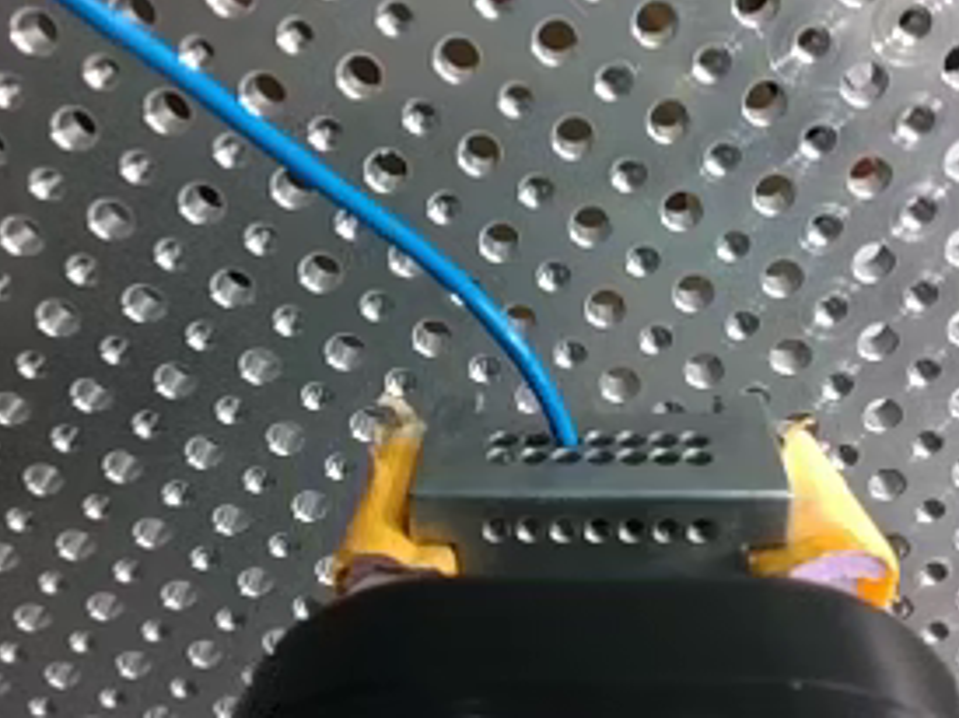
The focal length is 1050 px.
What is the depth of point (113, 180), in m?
0.222
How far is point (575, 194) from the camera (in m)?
0.225
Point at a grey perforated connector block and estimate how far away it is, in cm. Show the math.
Position in the image: (645, 502)
Edge pixels: (414, 493), (788, 488)
Apparent span = √((788 - 414)² + (493 - 488)²) = 374 px
Real span ≈ 4.3 cm
Distance = focal length · real span / apparent span = 1050 · 4.3 / 374 = 12.1 cm
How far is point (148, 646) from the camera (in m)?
0.279
